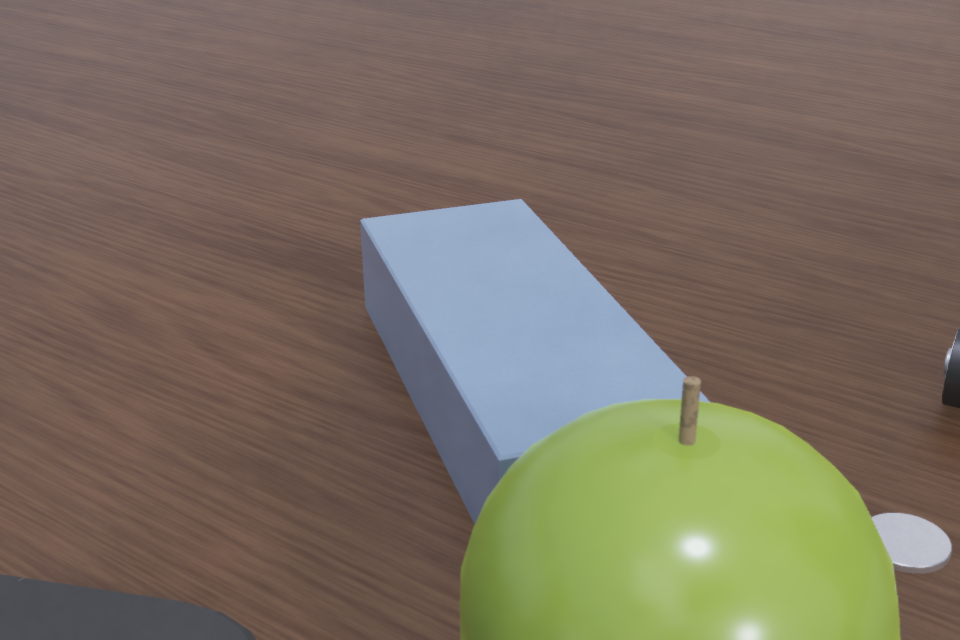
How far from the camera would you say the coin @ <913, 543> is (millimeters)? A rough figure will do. 247 millimetres
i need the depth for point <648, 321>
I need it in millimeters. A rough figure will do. 341 millimetres
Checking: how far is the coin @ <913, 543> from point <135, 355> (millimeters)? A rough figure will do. 204 millimetres
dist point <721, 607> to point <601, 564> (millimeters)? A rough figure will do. 17 millimetres
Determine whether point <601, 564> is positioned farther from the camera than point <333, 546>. no
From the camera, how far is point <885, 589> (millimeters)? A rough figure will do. 169 millimetres
